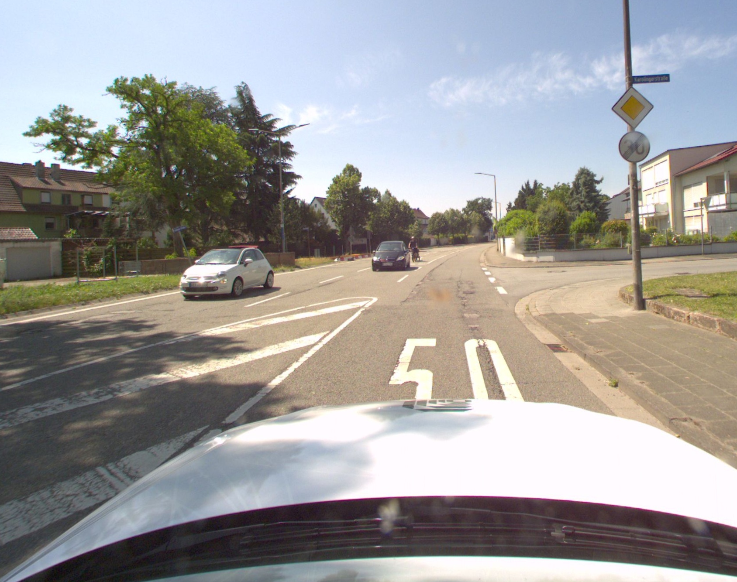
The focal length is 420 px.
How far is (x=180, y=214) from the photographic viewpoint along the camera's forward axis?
31.6 meters

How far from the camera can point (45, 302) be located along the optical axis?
12.6m

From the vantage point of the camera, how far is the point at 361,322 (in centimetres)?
851

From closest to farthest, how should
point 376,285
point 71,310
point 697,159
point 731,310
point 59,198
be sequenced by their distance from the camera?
point 731,310 → point 71,310 → point 376,285 → point 697,159 → point 59,198

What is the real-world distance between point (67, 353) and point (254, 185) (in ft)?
129

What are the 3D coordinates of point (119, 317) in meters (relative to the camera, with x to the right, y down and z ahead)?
(-5.40, 0.50, 10.49)

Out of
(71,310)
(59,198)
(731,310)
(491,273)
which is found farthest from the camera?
(59,198)

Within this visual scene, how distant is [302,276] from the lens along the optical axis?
20.9 meters

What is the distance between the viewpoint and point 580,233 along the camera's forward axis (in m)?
23.4

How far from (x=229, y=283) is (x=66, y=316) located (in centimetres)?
381

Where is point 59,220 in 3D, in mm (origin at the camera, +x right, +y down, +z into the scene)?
(-32814, -7836, 50774)

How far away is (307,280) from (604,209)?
63.0 metres

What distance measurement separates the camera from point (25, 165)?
52.4 m

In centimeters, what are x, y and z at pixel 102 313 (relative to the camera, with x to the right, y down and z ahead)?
(-615, 45, 1122)

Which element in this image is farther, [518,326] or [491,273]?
[491,273]

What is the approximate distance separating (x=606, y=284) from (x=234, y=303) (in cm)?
1032

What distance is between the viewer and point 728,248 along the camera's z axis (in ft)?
66.3

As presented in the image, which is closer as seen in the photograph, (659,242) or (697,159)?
(659,242)

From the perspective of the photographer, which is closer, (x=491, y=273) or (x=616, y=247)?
(x=491, y=273)

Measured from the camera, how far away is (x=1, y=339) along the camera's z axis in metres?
8.65

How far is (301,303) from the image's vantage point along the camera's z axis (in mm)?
11239

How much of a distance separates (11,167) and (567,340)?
6231cm

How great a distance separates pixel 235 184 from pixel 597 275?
90.0ft
